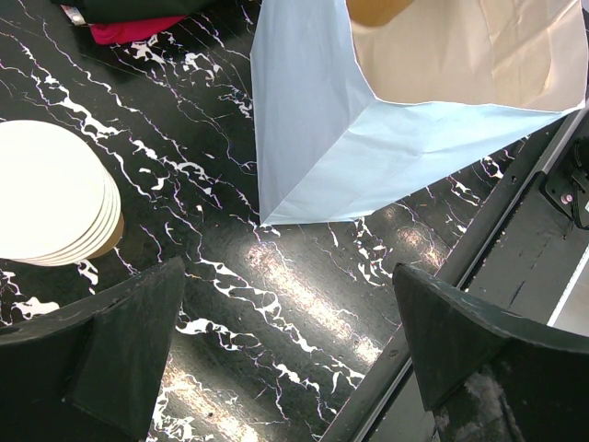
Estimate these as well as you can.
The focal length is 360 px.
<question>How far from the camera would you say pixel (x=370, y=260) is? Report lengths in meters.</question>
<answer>0.422 m</answer>
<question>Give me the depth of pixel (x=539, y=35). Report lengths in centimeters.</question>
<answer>20.8 cm</answer>
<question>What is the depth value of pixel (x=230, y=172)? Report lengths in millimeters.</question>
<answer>397 mm</answer>
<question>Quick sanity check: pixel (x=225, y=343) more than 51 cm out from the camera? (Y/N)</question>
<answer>N</answer>
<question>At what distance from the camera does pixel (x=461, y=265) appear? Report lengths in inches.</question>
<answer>18.0 in</answer>
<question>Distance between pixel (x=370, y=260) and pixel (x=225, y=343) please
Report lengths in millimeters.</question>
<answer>187 mm</answer>
